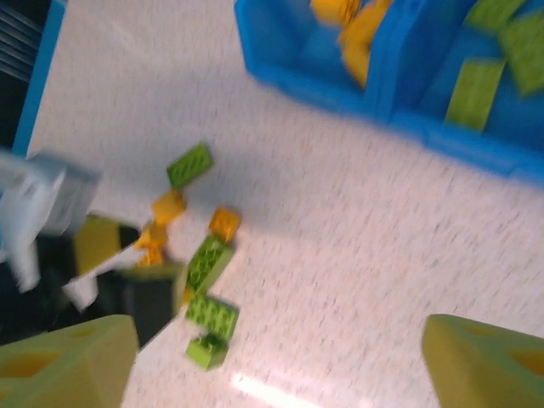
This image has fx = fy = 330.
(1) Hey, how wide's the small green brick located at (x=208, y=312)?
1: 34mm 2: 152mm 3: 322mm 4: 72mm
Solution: 1: 34mm
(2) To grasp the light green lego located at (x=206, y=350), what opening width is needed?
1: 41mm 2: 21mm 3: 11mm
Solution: 1: 41mm
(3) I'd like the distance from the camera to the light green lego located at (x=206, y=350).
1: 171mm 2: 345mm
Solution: 2: 345mm
